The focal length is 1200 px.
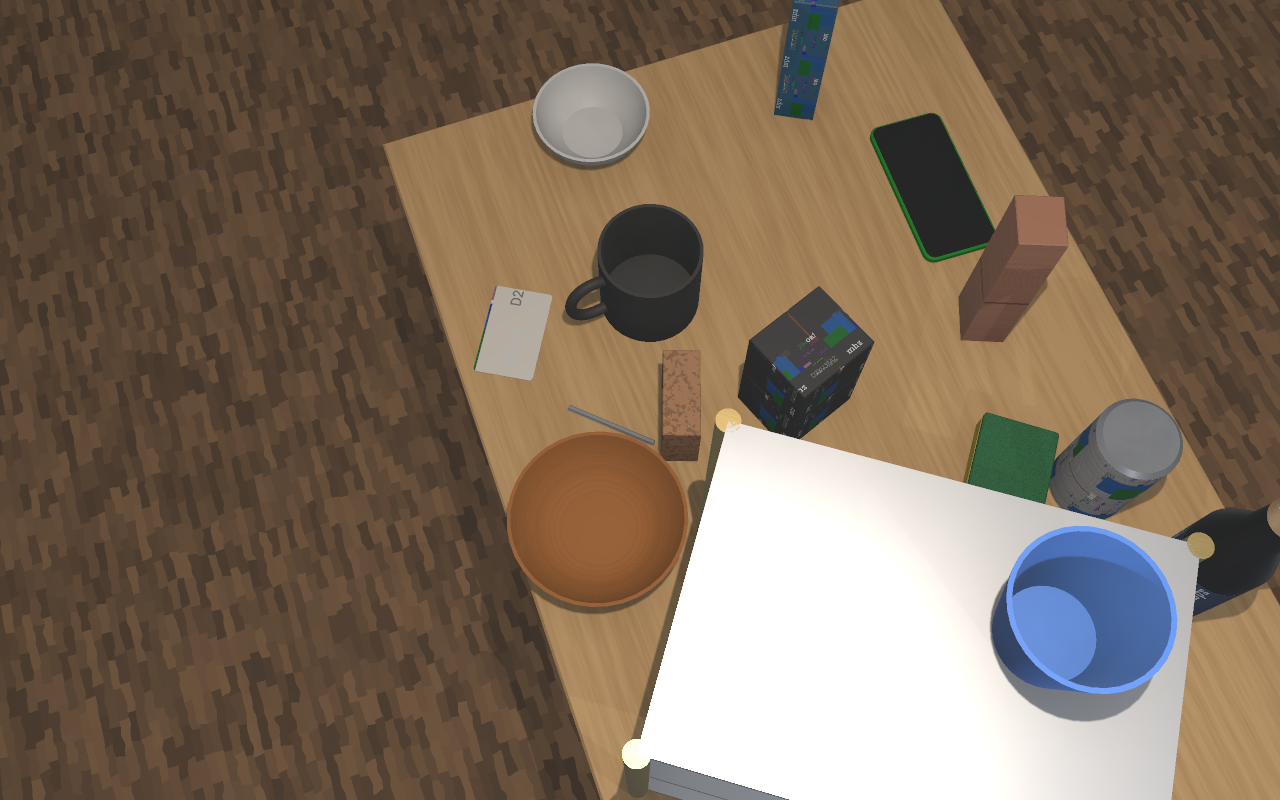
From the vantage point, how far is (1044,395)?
3.457 ft

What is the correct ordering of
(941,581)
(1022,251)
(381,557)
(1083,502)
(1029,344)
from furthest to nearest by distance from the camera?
(381,557) > (1029,344) > (1083,502) > (1022,251) > (941,581)

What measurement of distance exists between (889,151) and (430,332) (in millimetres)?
976

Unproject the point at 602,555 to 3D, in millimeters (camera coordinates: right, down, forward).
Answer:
(-31, 130, 997)

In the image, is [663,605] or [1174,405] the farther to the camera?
[1174,405]

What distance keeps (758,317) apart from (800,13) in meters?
0.264

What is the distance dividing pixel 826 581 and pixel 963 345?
0.436 metres

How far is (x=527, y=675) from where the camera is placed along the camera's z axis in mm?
1717

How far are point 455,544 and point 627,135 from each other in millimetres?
840

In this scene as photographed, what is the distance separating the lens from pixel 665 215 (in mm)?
1031

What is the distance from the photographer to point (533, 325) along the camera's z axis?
3.537 ft

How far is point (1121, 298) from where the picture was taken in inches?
76.25

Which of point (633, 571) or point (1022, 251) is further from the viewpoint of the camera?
point (633, 571)

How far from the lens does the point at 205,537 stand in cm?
179.2

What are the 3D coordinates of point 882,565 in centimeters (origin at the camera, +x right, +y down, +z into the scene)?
(14.4, 9.8, 70.9)

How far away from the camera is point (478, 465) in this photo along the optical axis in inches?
72.18

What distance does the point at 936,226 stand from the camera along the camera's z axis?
3.630 ft
